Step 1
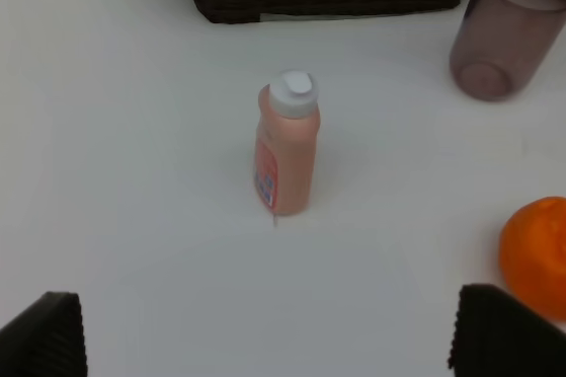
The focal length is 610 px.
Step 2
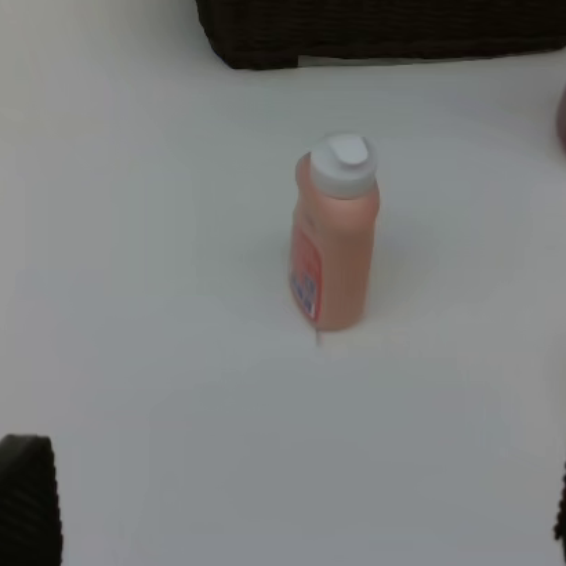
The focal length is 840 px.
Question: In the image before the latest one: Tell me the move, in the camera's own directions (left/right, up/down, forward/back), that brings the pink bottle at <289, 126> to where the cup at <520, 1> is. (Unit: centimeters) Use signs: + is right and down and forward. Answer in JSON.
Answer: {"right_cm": 15.9, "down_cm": -8.6, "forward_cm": 6.5}

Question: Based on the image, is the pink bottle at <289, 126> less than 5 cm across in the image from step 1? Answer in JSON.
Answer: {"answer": true}

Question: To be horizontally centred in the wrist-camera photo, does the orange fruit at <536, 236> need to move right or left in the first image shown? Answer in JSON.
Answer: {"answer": "left"}

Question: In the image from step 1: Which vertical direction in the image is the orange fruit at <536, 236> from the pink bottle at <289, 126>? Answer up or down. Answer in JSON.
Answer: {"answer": "down"}

